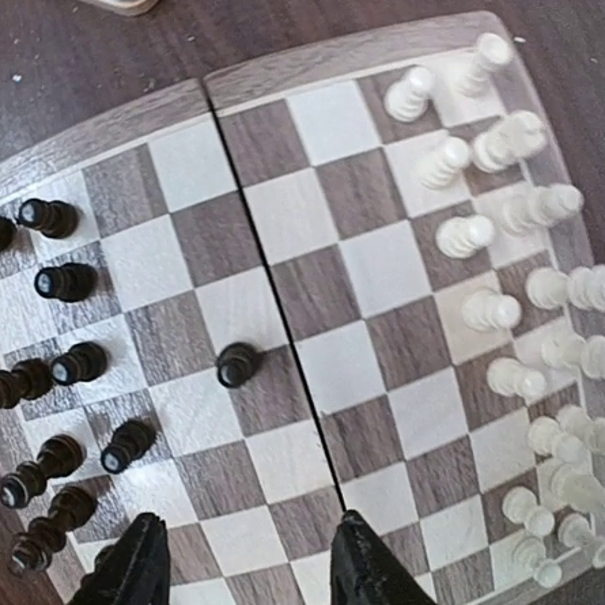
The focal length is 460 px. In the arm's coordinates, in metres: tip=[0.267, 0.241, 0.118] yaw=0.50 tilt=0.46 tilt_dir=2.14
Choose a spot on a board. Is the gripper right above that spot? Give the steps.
Board: at (263, 252)
Going straight down, the gripper lands at: (254, 436)
Gap right in the image ~ 0.004 m
Gap up in the image ~ 0.071 m
Image right, in the arm's axes = (cos(yaw), sin(yaw)) = (cos(0.50), sin(0.50)) = (0.878, 0.479)
Image up, in the arm's axes = (-sin(yaw), cos(yaw)) = (-0.479, 0.878)
Move = gap right * image right + gap up * image up = 0.004 * (0.878, 0.479) + 0.071 * (-0.479, 0.878) = (-0.030, 0.064) m
Goal = tip + move = (0.267, 0.241) + (-0.030, 0.064) = (0.237, 0.305) m
Distance to move = sqrt((-0.030)**2 + 0.064**2) = 0.071 m
Lined up (within 0.02 m)? 0.071 >= 0.02, so no
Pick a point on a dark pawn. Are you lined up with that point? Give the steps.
Dark pawn: at (60, 458)
Going straight down, the gripper lands at: (254, 436)
Gap right in the image ~ -0.076 m
Gap up in the image ~ -0.010 m
Image right, in the arm's axes = (cos(yaw), sin(yaw)) = (cos(0.50), sin(0.50)) = (0.878, 0.479)
Image up, in the arm's axes = (-sin(yaw), cos(yaw)) = (-0.479, 0.878)
Move = gap right * image right + gap up * image up = -0.076 * (0.878, 0.479) + (-0.010) * (-0.479, 0.878) = (-0.062, -0.045) m
Goal = tip + move = (0.267, 0.241) + (-0.062, -0.045) = (0.205, 0.196) m
Distance to move = sqrt((-0.062)**2 + (-0.045)**2) = 0.077 m
Lined up (within 0.02 m)? 0.077 >= 0.02, so no
